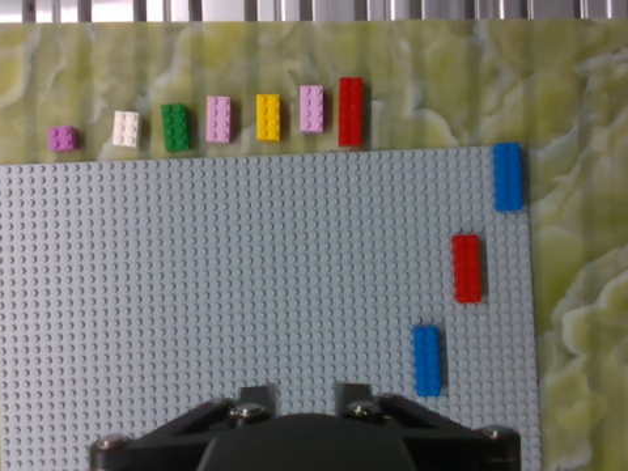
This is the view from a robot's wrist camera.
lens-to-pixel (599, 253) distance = 42.4 cm.
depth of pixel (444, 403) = 41.7 cm.
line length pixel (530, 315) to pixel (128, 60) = 33.8 cm.
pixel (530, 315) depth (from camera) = 41.9 cm.
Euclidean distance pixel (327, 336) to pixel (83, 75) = 25.4 cm.
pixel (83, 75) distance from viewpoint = 42.1 cm.
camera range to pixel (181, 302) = 41.7 cm.
